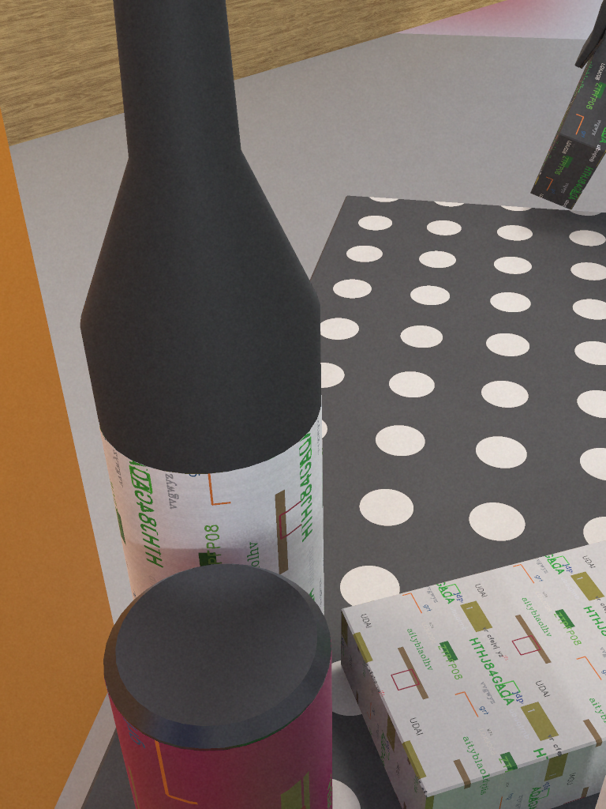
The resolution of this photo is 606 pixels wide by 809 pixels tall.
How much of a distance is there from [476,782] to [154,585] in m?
0.14

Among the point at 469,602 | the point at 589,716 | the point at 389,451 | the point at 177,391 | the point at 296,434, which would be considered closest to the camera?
the point at 177,391

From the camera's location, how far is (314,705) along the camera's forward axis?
0.819 ft

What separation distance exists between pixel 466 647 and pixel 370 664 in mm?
40

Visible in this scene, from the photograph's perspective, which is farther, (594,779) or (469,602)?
(469,602)

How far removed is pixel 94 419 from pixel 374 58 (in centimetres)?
262.2

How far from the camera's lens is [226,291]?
253 millimetres

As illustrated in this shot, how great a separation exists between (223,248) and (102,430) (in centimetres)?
8.0

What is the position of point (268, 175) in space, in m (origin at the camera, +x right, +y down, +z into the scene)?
(-0.107, -0.714, 2.819)

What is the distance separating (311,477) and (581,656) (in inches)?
5.50

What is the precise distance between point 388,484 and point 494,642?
0.15m

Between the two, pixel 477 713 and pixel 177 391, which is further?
pixel 477 713

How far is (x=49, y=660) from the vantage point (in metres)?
1.09

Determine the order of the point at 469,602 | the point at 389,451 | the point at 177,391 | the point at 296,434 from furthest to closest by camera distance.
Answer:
the point at 389,451 > the point at 469,602 > the point at 296,434 > the point at 177,391

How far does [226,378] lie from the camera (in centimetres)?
25.9

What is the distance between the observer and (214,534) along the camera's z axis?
0.962ft

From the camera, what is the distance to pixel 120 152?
9.865ft

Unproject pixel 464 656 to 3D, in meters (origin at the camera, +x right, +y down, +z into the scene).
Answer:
(0.064, 0.100, 0.357)

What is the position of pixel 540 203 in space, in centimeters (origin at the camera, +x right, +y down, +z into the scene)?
(68.6, -58.1, 260.8)

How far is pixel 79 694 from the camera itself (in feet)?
3.90

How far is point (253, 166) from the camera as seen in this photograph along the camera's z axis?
2.88 meters

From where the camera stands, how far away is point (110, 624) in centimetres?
127.1
